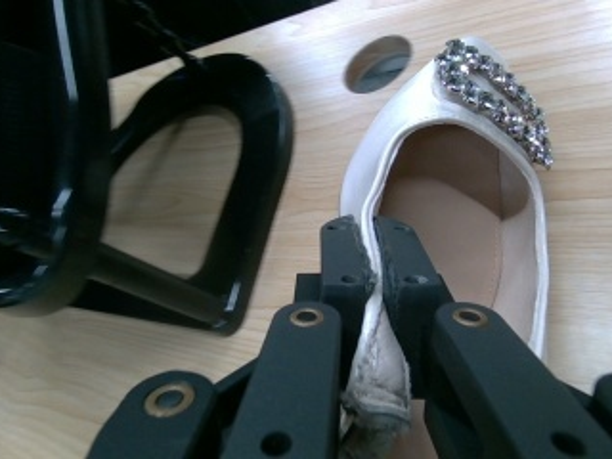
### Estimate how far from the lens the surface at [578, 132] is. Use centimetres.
17.9 centimetres.

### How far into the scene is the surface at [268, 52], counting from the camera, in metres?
Somewhere near 0.360 metres.

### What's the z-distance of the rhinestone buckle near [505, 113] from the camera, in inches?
5.5 inches from the camera.

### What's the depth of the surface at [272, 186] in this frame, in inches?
Looks like 10.4 inches.

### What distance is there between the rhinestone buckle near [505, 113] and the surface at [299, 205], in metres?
I'd say 0.141 metres.

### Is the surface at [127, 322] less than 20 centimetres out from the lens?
No.

